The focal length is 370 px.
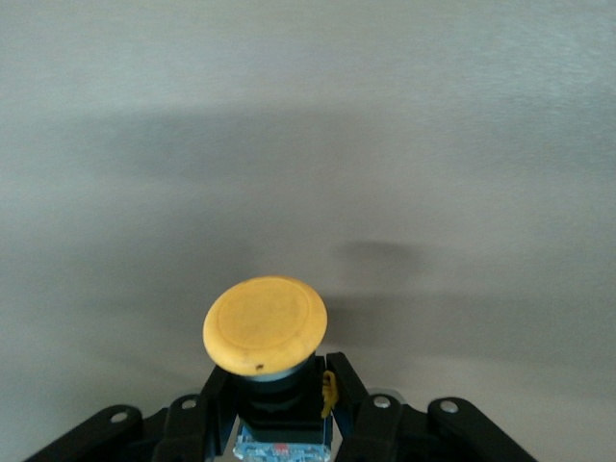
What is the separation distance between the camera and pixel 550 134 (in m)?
0.156

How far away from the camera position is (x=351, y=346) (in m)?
0.207

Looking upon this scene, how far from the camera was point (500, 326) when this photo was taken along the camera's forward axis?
0.615 ft

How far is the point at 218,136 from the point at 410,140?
92mm

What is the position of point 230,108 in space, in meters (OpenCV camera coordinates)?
(-0.038, -0.059, 0.178)

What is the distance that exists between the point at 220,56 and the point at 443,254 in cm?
14.1

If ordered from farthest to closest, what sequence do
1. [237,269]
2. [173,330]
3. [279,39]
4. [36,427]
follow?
[36,427] → [173,330] → [237,269] → [279,39]

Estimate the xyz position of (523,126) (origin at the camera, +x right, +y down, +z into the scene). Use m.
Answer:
(0.090, -0.045, 0.157)

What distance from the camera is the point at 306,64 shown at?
165 millimetres

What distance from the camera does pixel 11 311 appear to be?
9.90 inches

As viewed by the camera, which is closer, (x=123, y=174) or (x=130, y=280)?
(x=123, y=174)

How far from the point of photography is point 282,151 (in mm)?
180

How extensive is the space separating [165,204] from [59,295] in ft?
0.353

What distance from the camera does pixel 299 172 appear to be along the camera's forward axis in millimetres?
182

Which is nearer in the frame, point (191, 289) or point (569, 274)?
point (569, 274)

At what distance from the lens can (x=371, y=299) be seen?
0.196 metres

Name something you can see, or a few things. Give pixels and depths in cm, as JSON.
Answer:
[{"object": "button", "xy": [266, 333], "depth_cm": 12.3}]

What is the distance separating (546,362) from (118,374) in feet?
0.855
